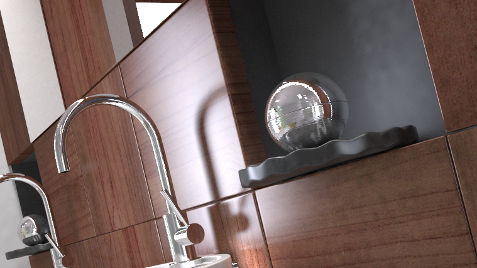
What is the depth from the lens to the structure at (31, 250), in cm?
176.6
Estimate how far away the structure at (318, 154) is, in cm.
70.2
